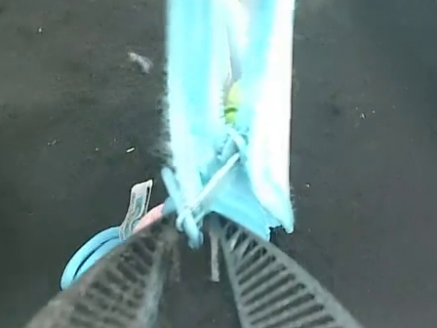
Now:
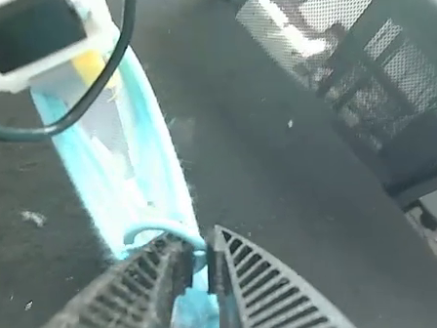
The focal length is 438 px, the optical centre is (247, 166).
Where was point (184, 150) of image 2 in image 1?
[308, 15]
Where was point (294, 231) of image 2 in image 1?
[411, 127]
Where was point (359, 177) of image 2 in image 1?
out of view
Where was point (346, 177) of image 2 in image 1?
out of view
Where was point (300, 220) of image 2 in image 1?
[421, 115]
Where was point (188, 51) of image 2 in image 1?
out of view
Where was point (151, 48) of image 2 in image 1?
out of view
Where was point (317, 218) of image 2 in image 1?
out of view
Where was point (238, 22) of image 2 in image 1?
out of view
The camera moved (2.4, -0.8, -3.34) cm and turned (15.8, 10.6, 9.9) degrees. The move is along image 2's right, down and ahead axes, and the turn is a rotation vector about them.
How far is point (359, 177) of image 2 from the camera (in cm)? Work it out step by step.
Match in image 1: out of view, so can't triangulate
Depth ≈ 50.1 cm
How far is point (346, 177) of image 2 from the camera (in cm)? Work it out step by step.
Match in image 1: out of view, so can't triangulate
Depth ≈ 49.3 cm
